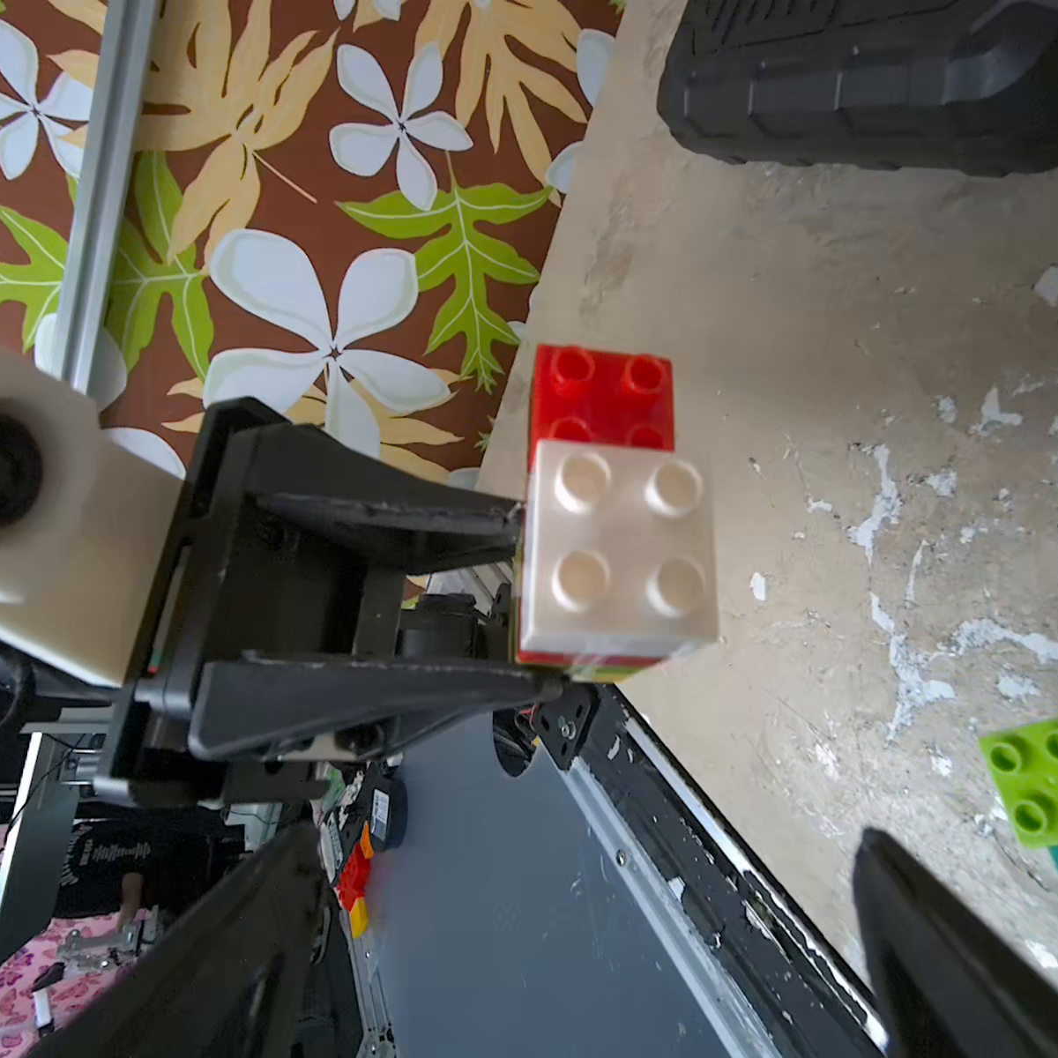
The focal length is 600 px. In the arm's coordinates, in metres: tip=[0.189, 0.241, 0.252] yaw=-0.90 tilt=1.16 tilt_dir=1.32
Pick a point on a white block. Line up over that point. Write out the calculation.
White block: at (621, 578)
Where the gripper would land: (1008, 819)
Error right in the picture: about 0.014 m (measured parallel to the ground, though from here the point appears left of the landing spot)
Error up in the picture: about 0.041 m
Picture right, in the arm's axes = (cos(yaw), sin(yaw)) = (cos(-0.90), sin(-0.90)) = (0.622, -0.783)
Picture up, in the arm's axes = (-sin(yaw), cos(yaw)) = (0.783, 0.622)
Move = error right * picture right + error up * picture up = 0.014 * (0.622, -0.783) + 0.041 * (0.783, 0.622) = (0.041, 0.015) m
Target = tip + move = (0.189, 0.241) + (0.041, 0.015) = (0.230, 0.256) m
Distance to move = sqrt(0.041^2 + 0.015^2) = 0.044 m
Lined up to begin with (within 0.02 m)? 0.044 >= 0.02, so no
